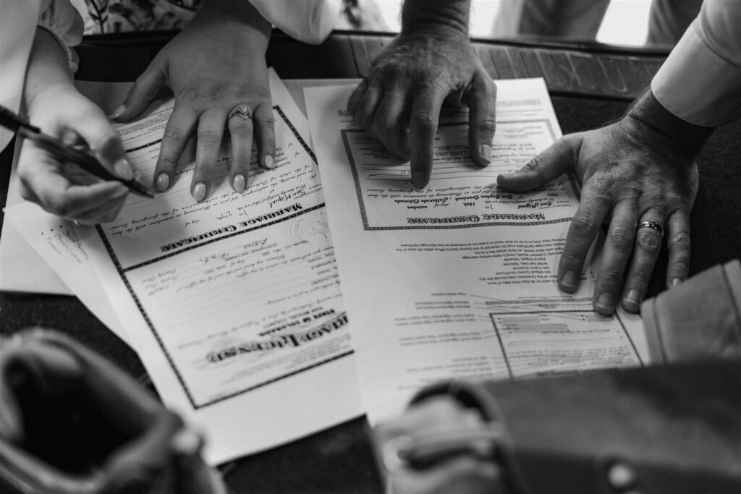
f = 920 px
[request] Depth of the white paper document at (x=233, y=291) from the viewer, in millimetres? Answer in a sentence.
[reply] It's about 706 millimetres away.
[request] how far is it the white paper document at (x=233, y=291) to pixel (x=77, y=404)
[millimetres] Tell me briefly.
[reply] Straight line: 177 millimetres.
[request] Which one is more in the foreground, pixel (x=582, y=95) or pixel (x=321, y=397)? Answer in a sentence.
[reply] That would be pixel (x=321, y=397).
